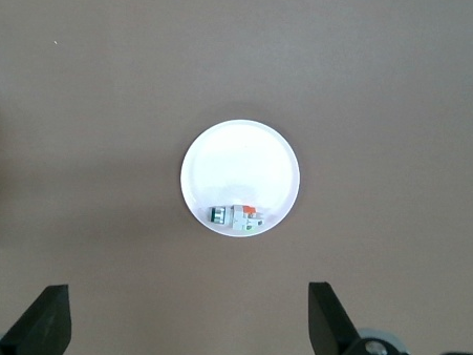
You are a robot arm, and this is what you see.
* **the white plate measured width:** 187mm
